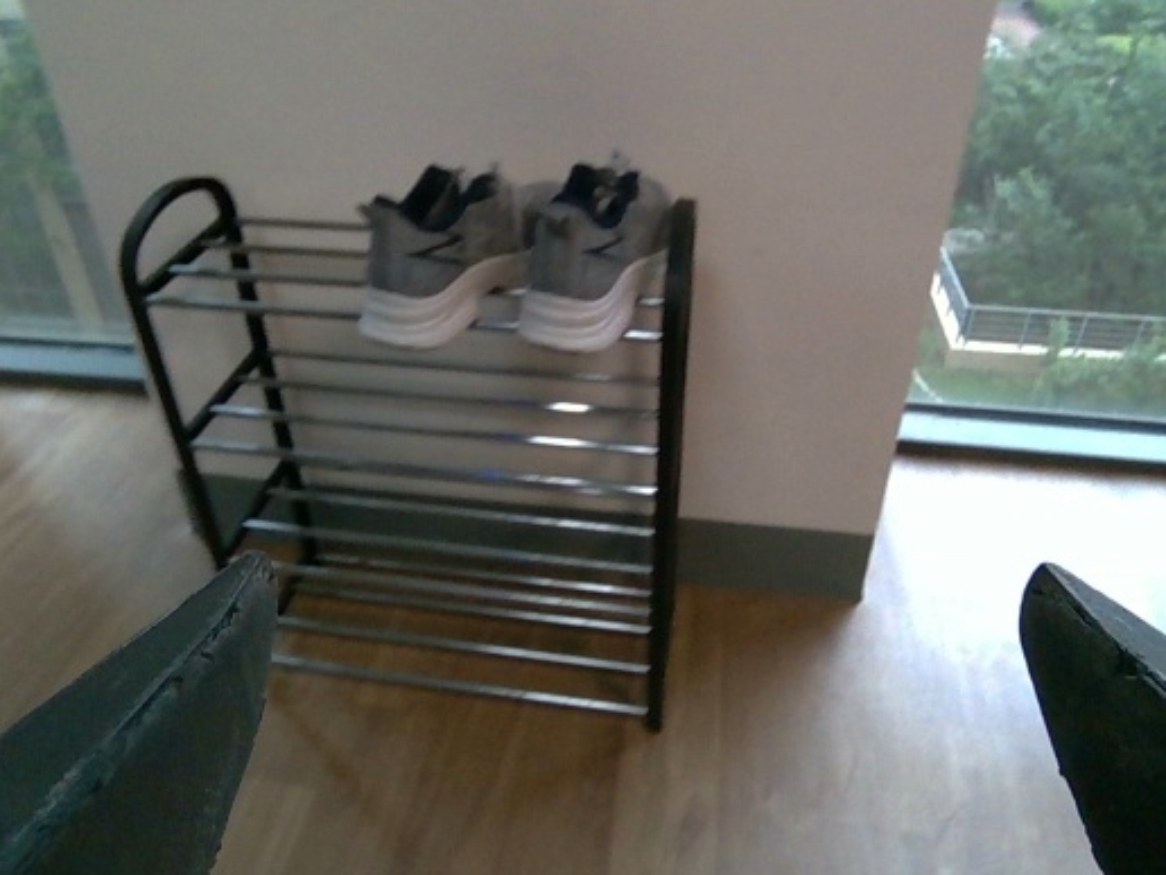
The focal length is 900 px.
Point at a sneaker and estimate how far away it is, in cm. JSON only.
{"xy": [448, 243], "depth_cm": 65.0}
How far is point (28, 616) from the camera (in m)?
1.16
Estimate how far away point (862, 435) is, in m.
0.90
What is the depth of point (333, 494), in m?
1.08
